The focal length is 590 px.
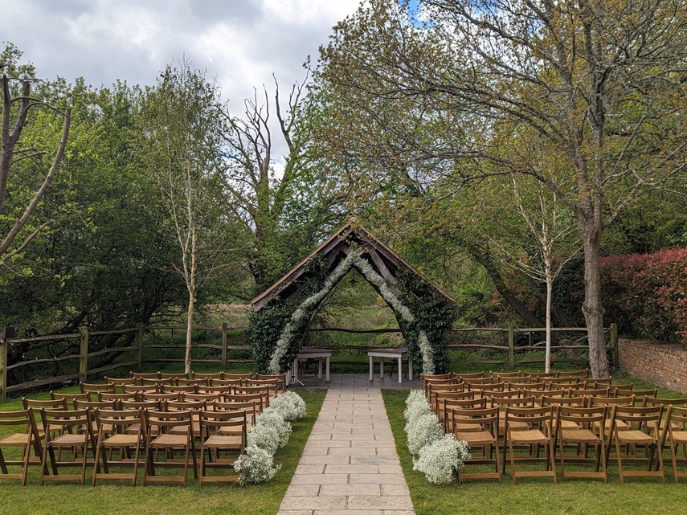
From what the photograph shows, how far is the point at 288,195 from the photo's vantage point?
2129 centimetres

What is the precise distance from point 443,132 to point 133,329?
36.1ft

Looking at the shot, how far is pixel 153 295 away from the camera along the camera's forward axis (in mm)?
19867

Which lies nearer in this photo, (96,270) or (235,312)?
(96,270)

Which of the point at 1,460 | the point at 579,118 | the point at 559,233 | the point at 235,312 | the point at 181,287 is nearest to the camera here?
the point at 1,460

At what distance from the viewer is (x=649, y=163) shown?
14.2 meters

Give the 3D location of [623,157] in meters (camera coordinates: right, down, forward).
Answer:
(7.04, -2.52, 14.93)

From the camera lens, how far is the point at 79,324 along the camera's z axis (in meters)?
18.7

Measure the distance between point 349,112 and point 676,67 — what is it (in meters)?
10.6

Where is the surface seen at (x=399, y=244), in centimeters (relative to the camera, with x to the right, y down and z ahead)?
(136, -31, 1440)

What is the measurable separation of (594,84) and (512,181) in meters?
3.82

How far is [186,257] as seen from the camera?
18127 mm

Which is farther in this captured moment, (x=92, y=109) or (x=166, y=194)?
(x=92, y=109)

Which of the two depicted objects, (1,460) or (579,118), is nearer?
(1,460)

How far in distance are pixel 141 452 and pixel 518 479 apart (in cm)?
517

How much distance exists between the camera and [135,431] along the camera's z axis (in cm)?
840

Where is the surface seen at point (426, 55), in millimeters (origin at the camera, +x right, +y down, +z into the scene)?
(1803, -4414, 12933)

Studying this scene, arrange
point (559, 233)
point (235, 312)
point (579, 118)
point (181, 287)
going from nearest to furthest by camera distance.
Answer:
point (579, 118)
point (559, 233)
point (181, 287)
point (235, 312)

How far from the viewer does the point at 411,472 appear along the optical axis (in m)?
7.61

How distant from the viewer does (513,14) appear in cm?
1379

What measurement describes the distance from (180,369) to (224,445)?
13377mm

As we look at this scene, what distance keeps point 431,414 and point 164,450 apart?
406 centimetres

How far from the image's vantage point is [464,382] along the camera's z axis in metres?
9.94
